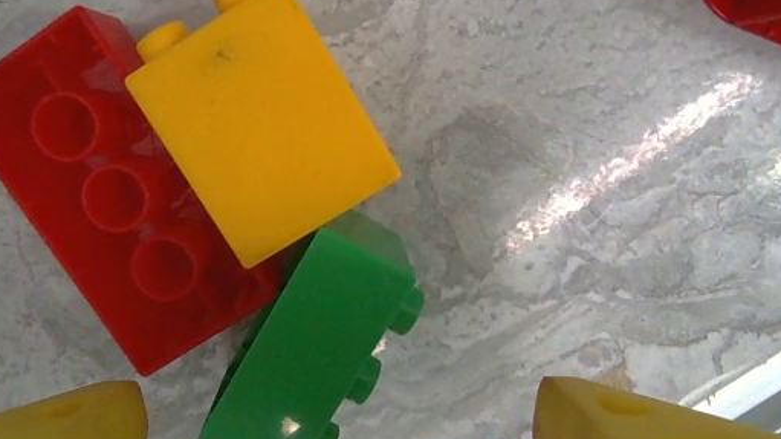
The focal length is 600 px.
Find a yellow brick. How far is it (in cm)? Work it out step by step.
Location: (262, 118)
Opposite edges: (202, 27), (325, 222)
Span in the image = √((325 − 202)² + (222 − 27)²) = 231 px
Physical span ≈ 3.8 cm
Distance from the camera = focal length × physical span / span in the image = 600 × 3.8 / 231 = 9.9 cm
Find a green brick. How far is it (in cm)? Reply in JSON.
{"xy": [314, 378], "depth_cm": 10.7}
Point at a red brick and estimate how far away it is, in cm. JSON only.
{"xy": [84, 204], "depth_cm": 11.2}
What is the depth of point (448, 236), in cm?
13.4
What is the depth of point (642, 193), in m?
0.132
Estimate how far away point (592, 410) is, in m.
0.076
